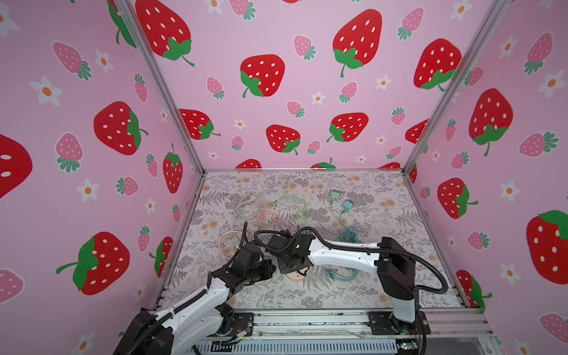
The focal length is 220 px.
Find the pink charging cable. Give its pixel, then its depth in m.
(261, 217), 1.018 m
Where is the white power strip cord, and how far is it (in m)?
(250, 205), 1.092 m
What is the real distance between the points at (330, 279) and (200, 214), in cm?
67.5
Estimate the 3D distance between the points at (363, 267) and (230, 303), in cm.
55.5
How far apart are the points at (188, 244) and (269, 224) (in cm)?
36.5
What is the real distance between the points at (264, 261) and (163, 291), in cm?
44.1
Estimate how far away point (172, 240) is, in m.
1.000
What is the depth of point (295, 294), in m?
0.825
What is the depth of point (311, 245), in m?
0.581
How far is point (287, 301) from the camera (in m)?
0.809
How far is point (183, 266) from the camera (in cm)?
89.2
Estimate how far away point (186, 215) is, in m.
1.105
